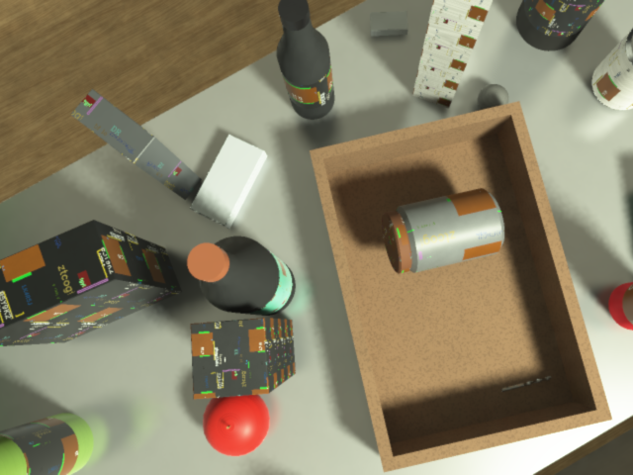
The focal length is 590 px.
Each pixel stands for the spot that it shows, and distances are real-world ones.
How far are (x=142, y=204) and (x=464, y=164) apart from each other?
0.43 metres

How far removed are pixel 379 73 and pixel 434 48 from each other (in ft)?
0.53

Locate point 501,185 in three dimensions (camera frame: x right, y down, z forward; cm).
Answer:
(24.2, -6.8, 75.8)

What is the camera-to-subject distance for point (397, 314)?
0.74 metres

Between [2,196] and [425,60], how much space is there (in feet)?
5.17

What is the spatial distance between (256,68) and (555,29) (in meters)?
0.39

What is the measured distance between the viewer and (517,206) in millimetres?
753

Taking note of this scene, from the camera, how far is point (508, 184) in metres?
0.76

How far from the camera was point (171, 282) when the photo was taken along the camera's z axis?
0.74m

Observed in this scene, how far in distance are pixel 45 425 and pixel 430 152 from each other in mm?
574

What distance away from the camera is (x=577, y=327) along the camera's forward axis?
656mm

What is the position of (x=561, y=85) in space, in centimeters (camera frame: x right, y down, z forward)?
(32.7, -20.3, 77.5)

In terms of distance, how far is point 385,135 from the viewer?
70.6 cm

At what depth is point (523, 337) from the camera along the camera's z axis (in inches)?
28.65

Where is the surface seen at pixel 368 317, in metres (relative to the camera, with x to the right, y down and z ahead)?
(0.066, 0.102, 0.746)

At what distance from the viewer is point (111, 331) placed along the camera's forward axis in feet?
2.53

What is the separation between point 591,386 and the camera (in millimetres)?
645
